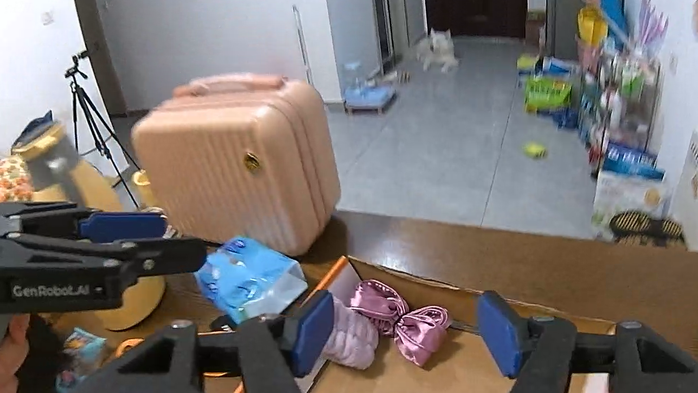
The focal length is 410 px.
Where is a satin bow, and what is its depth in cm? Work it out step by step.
Position in the image: (420, 333)
Edge pixels: (355, 290), (441, 343)
Apparent size = sqrt((441 - 355)^2 + (343 - 290)^2) = 101 px
Real size ≈ 11.1 cm
Distance = focal length * real size / apparent size = 410 * 11.1 / 101 = 45.1 cm
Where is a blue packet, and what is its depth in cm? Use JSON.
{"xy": [244, 278], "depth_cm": 48.4}
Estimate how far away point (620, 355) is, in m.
0.071
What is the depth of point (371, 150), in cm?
243.1
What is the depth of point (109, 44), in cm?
312.7
